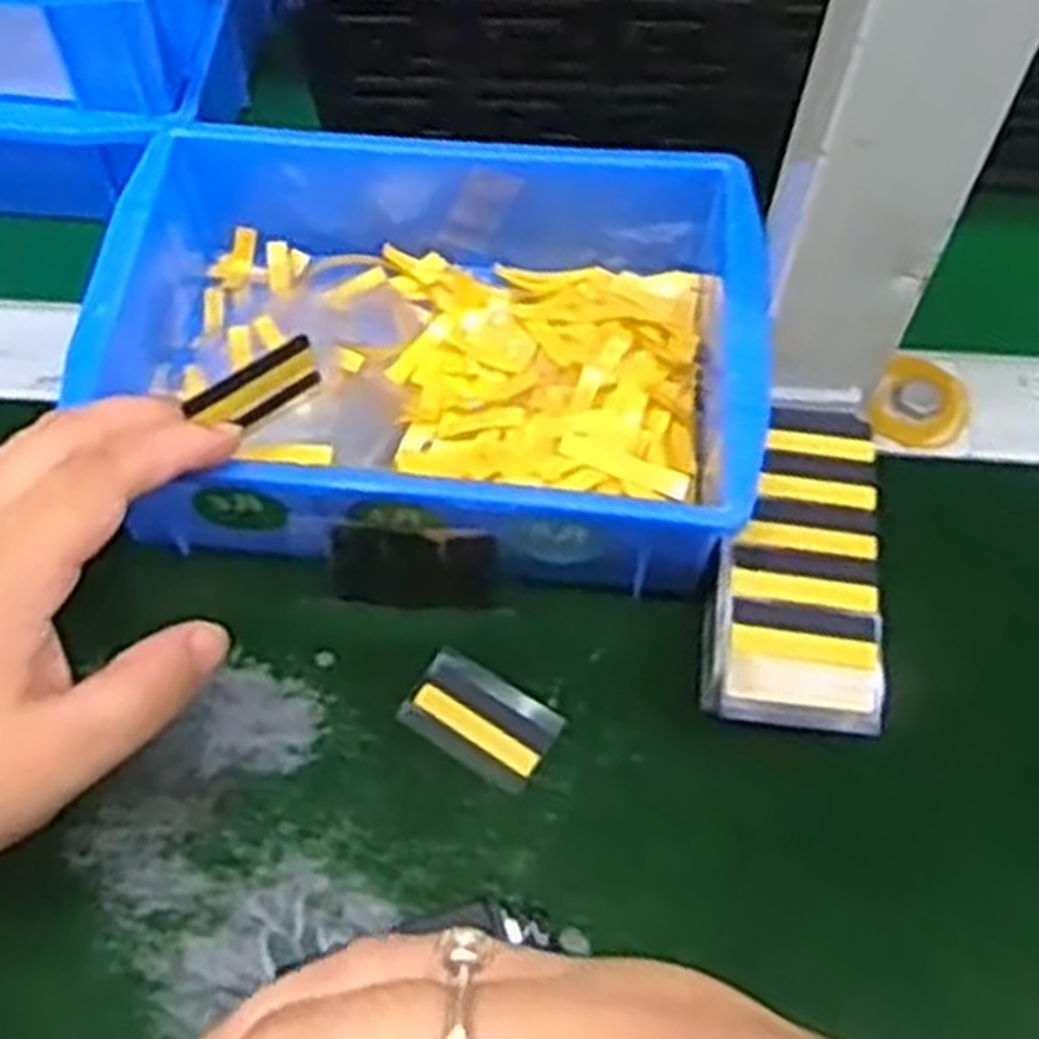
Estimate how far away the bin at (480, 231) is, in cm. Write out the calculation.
Endpoints: (67, 347), (769, 388)
Physical size: about 22.5 cm
Apparent size = sqrt((769 - 67)^2 + (388 - 347)^2) = 703 px
Focal length: about 1300 px
Distance from the camera = focal length * physical size / apparent size = 1300 * 22.5 / 703 = 41.6 cm
